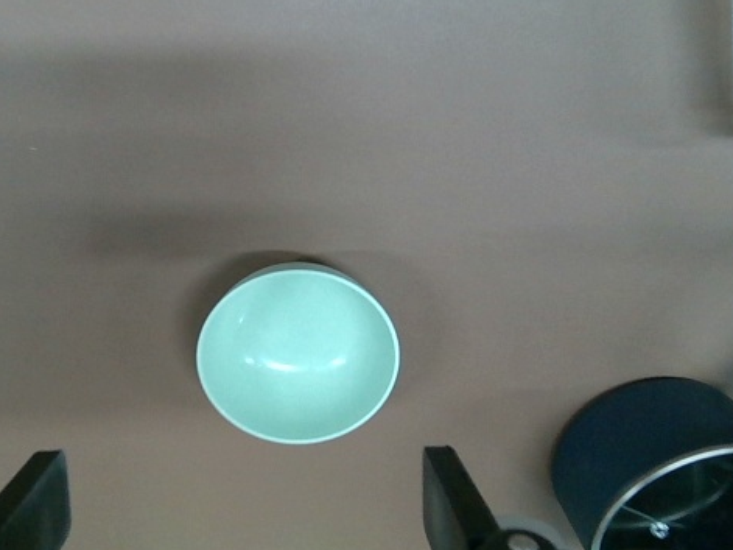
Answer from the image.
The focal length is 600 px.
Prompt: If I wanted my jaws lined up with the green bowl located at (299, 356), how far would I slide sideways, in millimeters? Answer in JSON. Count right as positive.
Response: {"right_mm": 23}

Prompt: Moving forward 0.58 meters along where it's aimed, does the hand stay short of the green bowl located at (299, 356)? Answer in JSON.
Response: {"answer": false}

